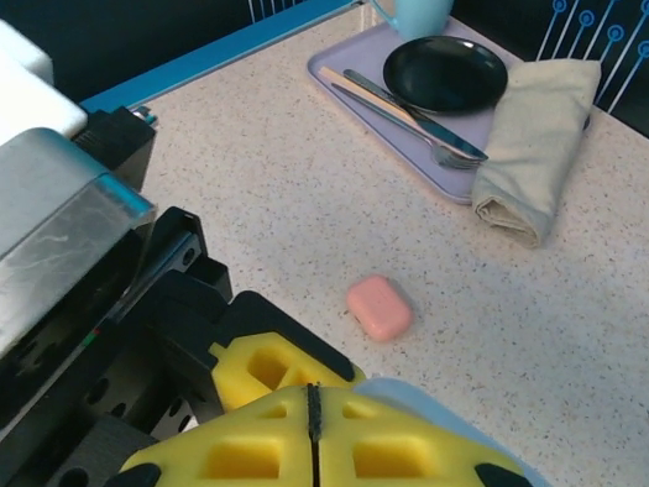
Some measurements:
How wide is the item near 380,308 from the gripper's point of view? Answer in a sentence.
The real width of the item near 380,308 is roughly 47 millimetres.
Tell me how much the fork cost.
Can't tell from the photo.
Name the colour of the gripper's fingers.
Yellow
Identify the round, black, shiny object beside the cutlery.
A plate or shallow bowl
